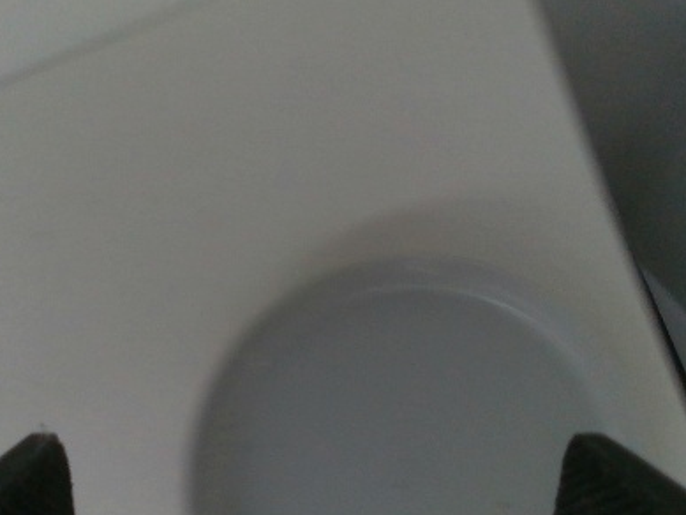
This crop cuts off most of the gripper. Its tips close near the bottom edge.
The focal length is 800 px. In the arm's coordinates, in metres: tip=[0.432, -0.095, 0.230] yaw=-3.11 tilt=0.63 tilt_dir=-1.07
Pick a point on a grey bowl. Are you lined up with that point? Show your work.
Grey bowl: pixel (401, 438)
Spot straight below the gripper: (458, 463)
Error right in the picture ~ -0.023 m
Error up in the picture ~ 0.010 m
Picture right, in the arm's axes = (cos(yaw), sin(yaw)) = (cos(-3.11), sin(-3.11)) = (-1.000, -0.032)
Picture up, in the arm's axes = (-sin(yaw), cos(yaw)) = (0.032, -1.000)
Move = error right * picture right + error up * picture up = -0.023 * (-1.000, -0.032) + 0.010 * (0.032, -1.000) = (0.023, -0.009) m
New position = tip + move = (0.432, -0.095) + (0.023, -0.009) = (0.455, -0.104) m
Distance to move = sqrt(0.023**2 + (-0.009)**2) = 0.025 m
Lined up (within 0.02 m)? 0.025 >= 0.02, so no
